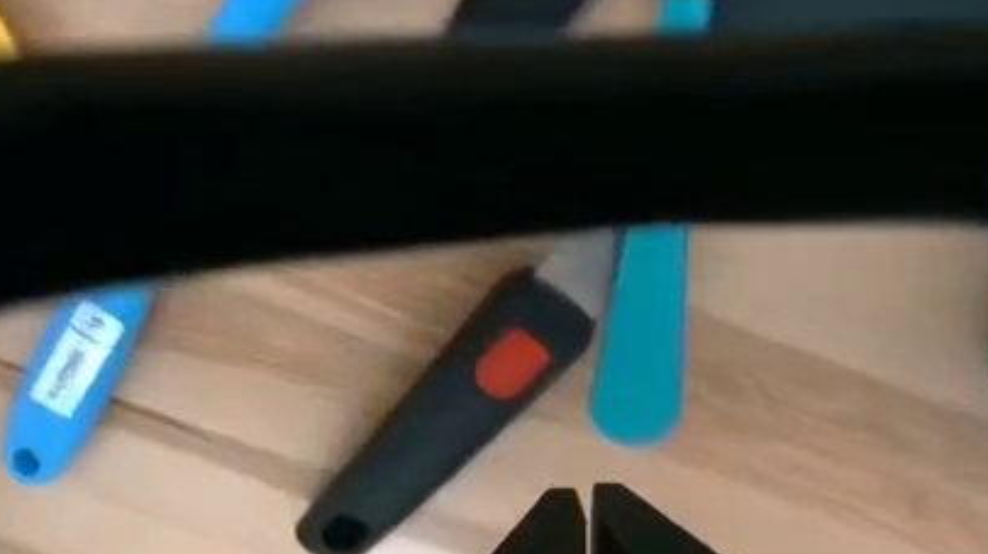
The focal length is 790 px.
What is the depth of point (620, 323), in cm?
18.3
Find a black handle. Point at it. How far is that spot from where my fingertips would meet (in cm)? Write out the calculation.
Where the fingertips would meet: pixel (592, 524), depth ~ 11.0 cm
Black handle: pixel (523, 338), depth ~ 18.7 cm
Ahead = object depth - fingertip depth = 18.7 - 11.0 = 7.7 cm
Right of the fingertips ~ -0.9 cm
Down from the fingertips ~ -3.0 cm
Straight-line distance = sqrt(ahead**2 + right**2 + down**2) = sqrt(7.7**2 + (-0.9)**2 + (-3.0)**2) = 8.3 cm
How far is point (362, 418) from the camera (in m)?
0.233
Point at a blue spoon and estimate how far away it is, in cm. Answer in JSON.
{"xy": [93, 328], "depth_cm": 21.0}
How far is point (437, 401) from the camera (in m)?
0.204
